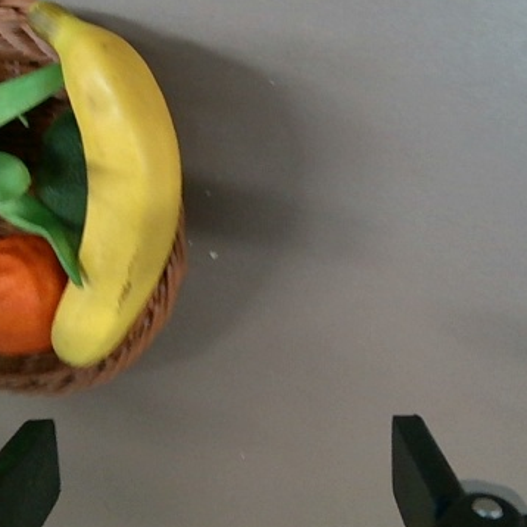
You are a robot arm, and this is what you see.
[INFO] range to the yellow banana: 24 cm.
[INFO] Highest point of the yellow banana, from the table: 11 cm.
